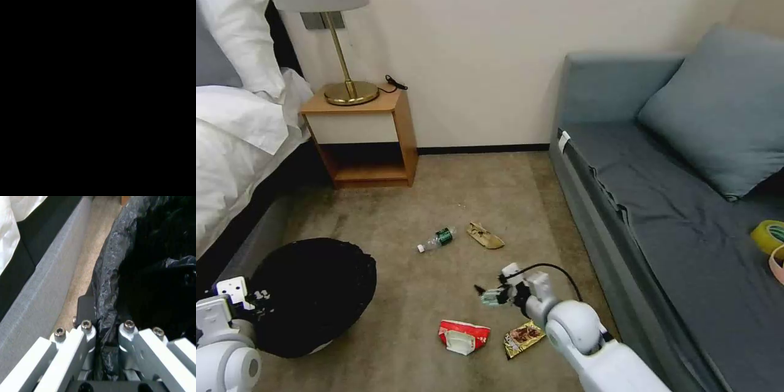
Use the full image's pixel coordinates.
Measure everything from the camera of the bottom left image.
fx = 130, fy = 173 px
> distance camera the black liner located at 109,277
Around 0.10 m
> What is the distance between the camera and the spot at pixel 17,277?
Around 0.34 m
> Is the spot at pixel 129,253 farther from the camera than the spot at pixel 130,365, or is it the other way around?
The spot at pixel 129,253
> Is the spot at pixel 91,263 in front of the spot at pixel 157,353, as seen from the camera? (Y/N)
N
> What distance separates the spot at pixel 89,250 from the camera?
Around 0.70 m
> Depth reading at the spot at pixel 103,267?
Around 0.11 m
> What's the length of the vector from the spot at pixel 89,250 to the black liner located at 109,277?
Around 0.62 m
